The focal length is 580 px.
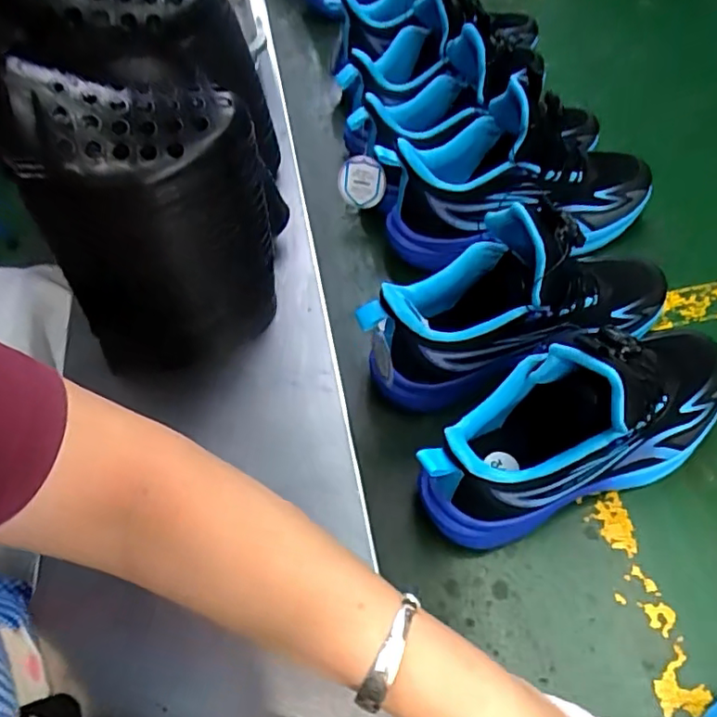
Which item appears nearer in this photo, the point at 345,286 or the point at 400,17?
the point at 345,286

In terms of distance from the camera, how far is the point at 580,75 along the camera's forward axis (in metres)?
0.704

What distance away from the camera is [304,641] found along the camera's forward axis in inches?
9.75

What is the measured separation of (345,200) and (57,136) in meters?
0.305

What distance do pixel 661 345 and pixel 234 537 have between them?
0.346 meters

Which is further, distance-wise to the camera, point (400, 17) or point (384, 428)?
point (400, 17)

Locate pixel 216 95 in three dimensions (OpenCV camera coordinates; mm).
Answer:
(-93, -173, 384)

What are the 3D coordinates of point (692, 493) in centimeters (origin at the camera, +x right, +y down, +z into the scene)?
(24.4, 9.9, 42.8)

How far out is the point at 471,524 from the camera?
15.39 inches

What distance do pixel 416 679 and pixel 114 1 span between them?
43.2 cm

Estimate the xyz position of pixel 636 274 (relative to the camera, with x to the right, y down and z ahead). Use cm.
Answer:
(22.6, -6.8, 47.5)

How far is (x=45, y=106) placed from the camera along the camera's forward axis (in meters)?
0.348

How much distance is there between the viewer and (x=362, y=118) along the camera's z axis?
534 millimetres

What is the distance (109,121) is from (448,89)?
1.097 feet

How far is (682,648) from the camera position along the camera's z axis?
378 mm

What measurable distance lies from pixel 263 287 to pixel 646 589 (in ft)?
1.178

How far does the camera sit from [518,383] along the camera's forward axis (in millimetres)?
381

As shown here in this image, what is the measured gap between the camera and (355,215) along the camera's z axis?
2.027 feet

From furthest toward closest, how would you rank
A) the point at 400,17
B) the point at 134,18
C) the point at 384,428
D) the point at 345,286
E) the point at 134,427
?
the point at 400,17, the point at 345,286, the point at 384,428, the point at 134,18, the point at 134,427

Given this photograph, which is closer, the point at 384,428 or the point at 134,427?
the point at 134,427

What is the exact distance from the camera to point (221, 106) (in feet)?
1.255

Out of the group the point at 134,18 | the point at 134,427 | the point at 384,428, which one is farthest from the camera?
the point at 384,428

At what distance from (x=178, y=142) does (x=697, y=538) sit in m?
0.443
